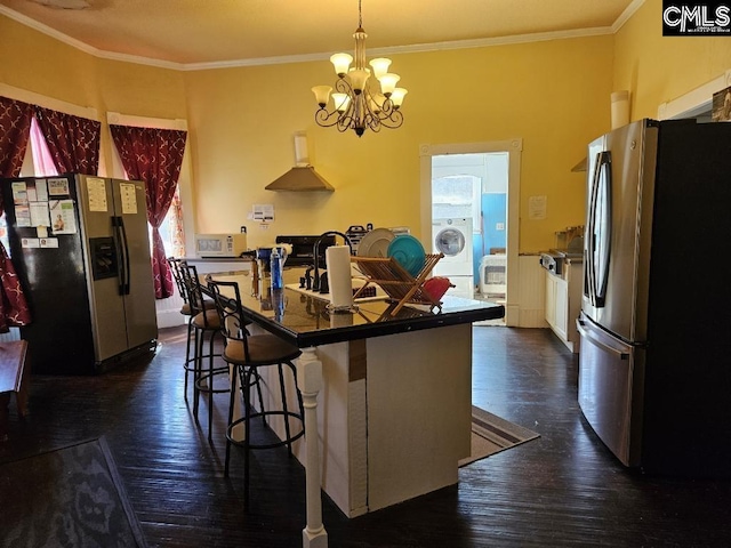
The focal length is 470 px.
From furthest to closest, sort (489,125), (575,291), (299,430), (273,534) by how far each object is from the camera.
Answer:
(489,125) → (575,291) → (299,430) → (273,534)

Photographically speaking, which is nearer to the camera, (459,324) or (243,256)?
(459,324)

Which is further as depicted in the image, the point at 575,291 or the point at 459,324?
the point at 575,291

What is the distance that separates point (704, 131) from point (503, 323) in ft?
11.4

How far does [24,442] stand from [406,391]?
2.34 m

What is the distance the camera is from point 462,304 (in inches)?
84.4

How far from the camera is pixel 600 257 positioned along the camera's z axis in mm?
2531

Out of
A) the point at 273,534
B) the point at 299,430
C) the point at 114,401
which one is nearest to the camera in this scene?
the point at 273,534

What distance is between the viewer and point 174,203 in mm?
5629

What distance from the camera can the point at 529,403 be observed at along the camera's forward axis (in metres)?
3.19

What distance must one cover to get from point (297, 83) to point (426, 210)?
82.7 inches

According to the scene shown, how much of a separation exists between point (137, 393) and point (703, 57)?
4.54m

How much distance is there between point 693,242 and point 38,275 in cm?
465

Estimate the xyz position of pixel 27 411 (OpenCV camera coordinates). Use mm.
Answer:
(-2294, 936, 3195)

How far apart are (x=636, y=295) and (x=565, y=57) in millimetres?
3644

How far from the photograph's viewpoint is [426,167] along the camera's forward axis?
5.31 meters

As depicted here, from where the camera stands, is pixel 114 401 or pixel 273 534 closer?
pixel 273 534

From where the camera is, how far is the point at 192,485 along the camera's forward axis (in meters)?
2.28

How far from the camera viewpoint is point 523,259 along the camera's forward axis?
17.1 feet

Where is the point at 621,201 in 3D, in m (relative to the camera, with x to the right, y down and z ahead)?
(1.28, -0.36, 2.35)

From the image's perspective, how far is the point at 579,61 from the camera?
488cm

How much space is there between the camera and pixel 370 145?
5406mm

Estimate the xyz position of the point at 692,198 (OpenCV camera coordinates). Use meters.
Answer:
(1.51, -0.35, 2.17)
